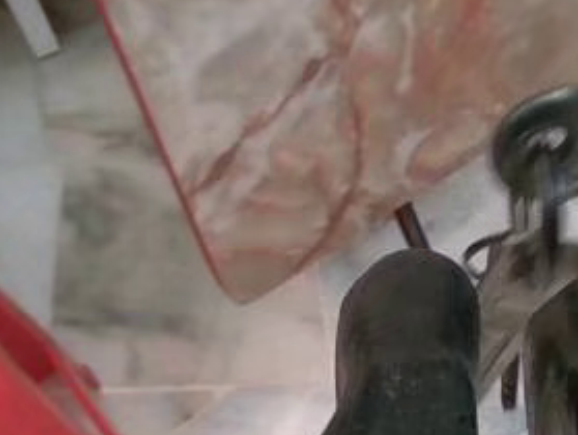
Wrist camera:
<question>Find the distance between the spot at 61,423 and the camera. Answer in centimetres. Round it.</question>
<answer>57cm or so.</answer>
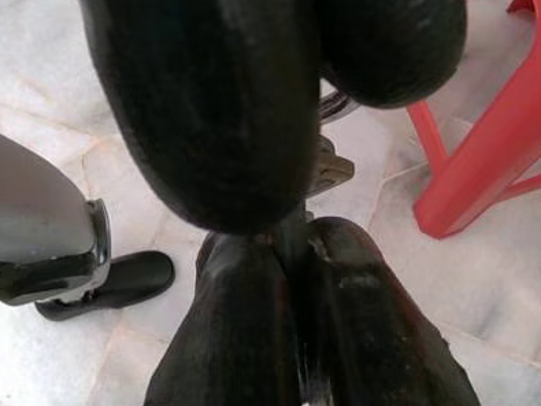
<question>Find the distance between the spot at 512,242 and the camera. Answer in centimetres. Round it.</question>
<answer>84cm or so.</answer>
